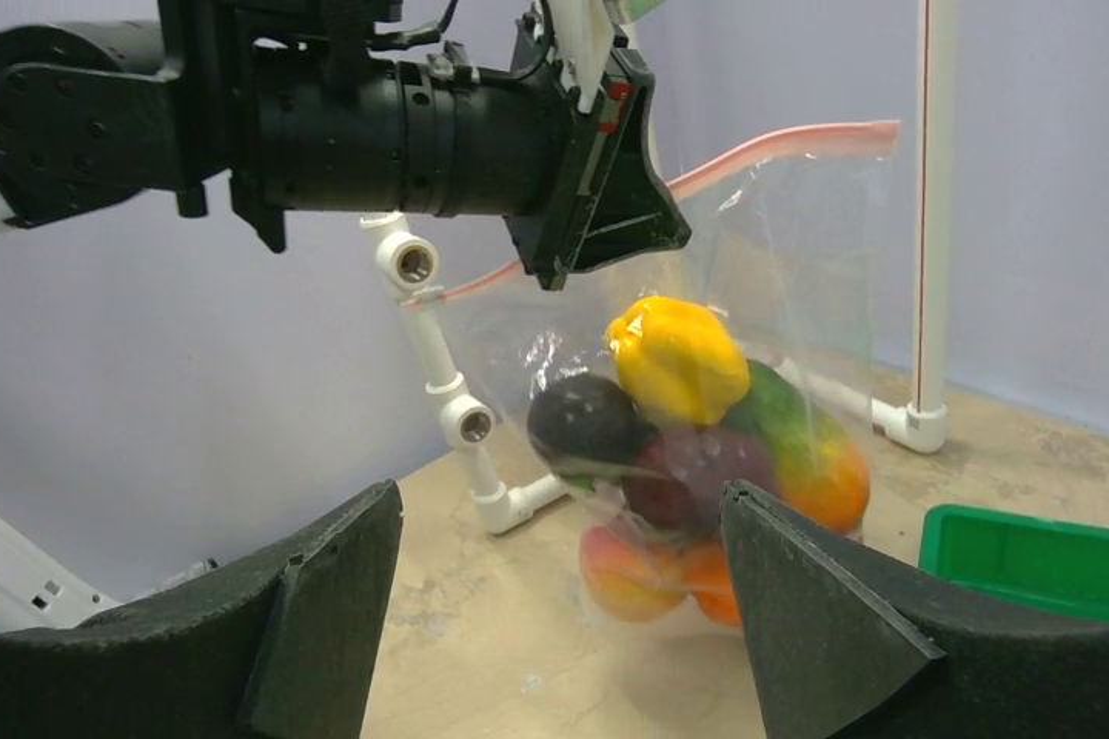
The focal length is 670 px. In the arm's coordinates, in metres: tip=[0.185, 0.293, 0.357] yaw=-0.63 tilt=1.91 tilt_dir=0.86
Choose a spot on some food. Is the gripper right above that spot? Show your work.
Food: at (675, 362)
Going straight down, the gripper lands: below the image
Offset right in the image ≈ 0.043 m
Offset up in the image ≈ 0.209 m
Image right, in the arm's axes = (cos(yaw), sin(yaw)) = (cos(-0.63), sin(-0.63)) = (0.808, -0.589)
Image up, in the arm's axes = (-sin(yaw), cos(yaw)) = (0.589, 0.808)
Move = offset right × image right + offset up × image up = 0.043 × (0.808, -0.589) + 0.209 × (0.589, 0.808) = (0.158, 0.144) m
Target = tip + move = (0.185, 0.293) + (0.158, 0.144) = (0.343, 0.437) m
Distance to move = √(0.158² + 0.144²) = 0.214 m
Lined up (within 0.02 m)? 0.214 ≥ 0.02, so no
